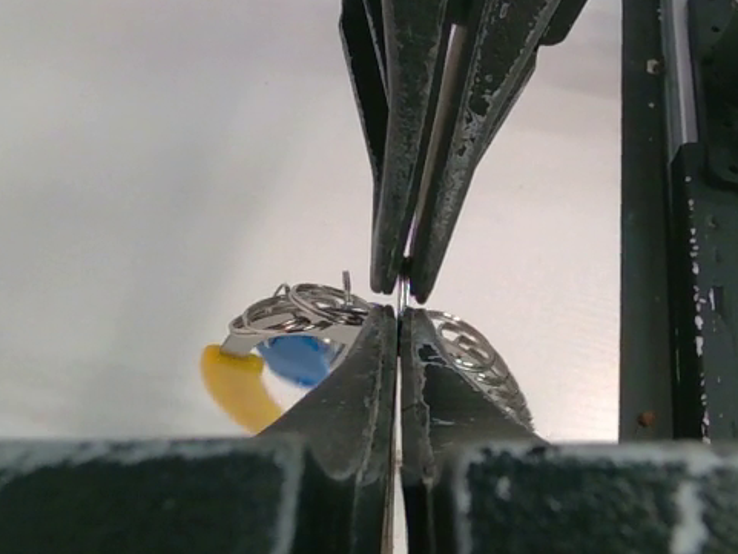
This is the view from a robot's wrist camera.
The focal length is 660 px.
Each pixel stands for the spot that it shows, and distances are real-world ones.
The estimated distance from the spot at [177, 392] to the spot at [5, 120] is 20cm.
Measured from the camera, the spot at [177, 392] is 31cm away.
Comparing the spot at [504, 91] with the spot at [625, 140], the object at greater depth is the spot at [625, 140].
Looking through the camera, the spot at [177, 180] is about 37cm away.
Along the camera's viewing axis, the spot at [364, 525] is 5cm out.
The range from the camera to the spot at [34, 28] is 43cm.
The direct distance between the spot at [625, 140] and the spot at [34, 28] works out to 39cm.
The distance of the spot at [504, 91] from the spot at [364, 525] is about 10cm.
